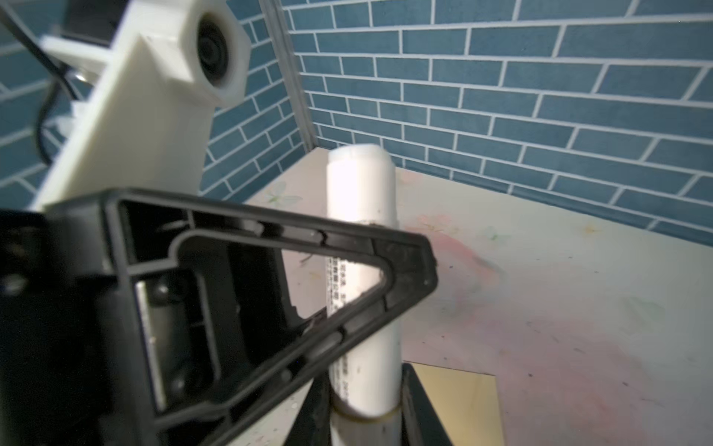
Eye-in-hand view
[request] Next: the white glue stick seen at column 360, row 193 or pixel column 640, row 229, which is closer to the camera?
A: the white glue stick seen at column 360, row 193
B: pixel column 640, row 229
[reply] A
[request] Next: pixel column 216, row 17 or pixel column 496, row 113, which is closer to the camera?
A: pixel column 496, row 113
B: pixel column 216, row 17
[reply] B
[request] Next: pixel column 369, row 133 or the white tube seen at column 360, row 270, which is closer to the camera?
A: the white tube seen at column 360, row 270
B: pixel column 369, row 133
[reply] A
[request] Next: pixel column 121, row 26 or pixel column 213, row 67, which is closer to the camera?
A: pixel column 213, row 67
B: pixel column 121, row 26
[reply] B
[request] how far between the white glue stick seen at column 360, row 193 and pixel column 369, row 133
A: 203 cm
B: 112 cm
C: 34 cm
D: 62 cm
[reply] D
